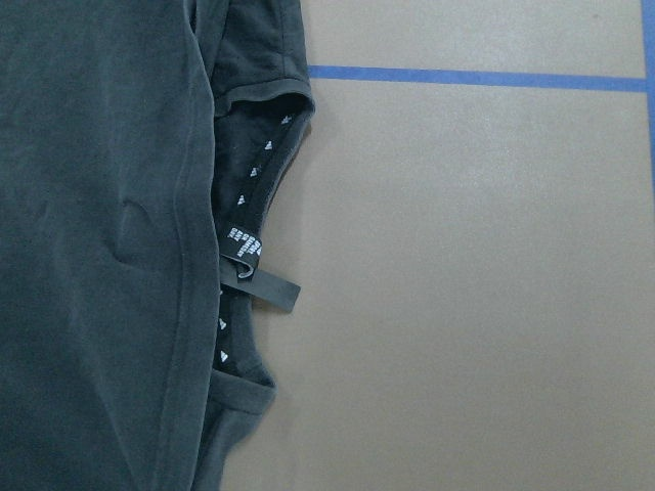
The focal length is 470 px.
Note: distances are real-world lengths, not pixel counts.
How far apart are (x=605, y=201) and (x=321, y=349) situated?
188mm

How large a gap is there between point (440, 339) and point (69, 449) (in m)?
0.215

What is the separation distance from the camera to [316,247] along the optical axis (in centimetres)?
28.8

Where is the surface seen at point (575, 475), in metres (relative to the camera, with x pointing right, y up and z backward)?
(0.126, -0.118, -0.240)

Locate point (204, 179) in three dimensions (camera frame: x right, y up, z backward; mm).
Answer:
(-70, 36, -266)

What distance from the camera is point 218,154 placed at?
12.09 inches

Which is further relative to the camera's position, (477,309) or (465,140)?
(465,140)

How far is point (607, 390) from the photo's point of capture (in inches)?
9.84

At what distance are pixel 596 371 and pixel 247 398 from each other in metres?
0.188

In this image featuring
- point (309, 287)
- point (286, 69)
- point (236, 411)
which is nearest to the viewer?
point (236, 411)

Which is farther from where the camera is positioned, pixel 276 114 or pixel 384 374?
pixel 276 114

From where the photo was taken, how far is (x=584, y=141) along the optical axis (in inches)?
11.43

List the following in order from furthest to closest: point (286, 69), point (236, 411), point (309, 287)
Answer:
point (286, 69) → point (309, 287) → point (236, 411)

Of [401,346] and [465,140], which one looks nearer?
[401,346]

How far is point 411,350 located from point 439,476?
0.065 meters

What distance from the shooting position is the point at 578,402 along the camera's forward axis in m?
0.250

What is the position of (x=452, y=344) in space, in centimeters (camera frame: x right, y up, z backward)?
(6.9, -5.6, -26.4)

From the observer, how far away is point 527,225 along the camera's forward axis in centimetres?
27.9

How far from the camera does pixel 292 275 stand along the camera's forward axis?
28.4cm

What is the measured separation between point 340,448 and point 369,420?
0.021 metres

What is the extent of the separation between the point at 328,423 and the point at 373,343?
0.165 ft

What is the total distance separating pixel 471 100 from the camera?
12.03 inches

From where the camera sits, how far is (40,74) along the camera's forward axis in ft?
1.110
